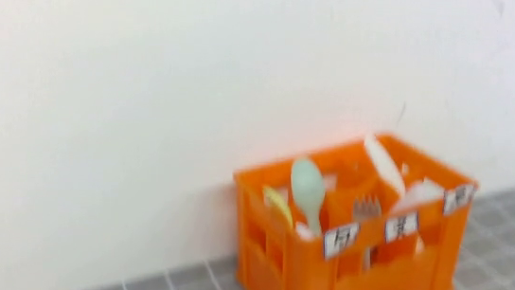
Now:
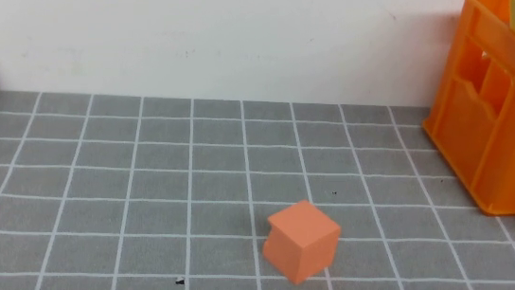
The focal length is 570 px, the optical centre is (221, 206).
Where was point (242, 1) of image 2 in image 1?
[55, 222]
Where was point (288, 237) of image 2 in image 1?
out of view
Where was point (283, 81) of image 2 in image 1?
[111, 270]
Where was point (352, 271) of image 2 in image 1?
out of view
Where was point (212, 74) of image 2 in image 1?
[44, 282]
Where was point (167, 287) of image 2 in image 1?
out of view
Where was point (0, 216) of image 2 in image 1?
out of view
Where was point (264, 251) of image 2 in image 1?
out of view
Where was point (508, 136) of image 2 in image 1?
out of view
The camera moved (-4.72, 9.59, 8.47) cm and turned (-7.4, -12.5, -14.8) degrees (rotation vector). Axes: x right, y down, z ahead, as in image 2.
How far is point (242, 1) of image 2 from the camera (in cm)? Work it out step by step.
In image 1: (55, 222)
Lens distortion: small
With the camera's turn undone = (55, 222) rotated by (7.4, 12.5, 14.8) degrees = (192, 123)
Parallax in y = 123 - 1 = 122 px
Pixels from centre = 123 - 206 = -83 px
Depth = (focal length * move down - pixels from centre * move ahead) / parallax = (570 * 9.59 - (-83) * 8.47) / 122 = (5466.3 - (-703.01)) / 122 = 6169.31 / 122 = 50.6 cm
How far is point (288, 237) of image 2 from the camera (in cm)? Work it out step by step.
In image 1: out of view, so can't triangulate
Depth by eye: about 38.5 cm
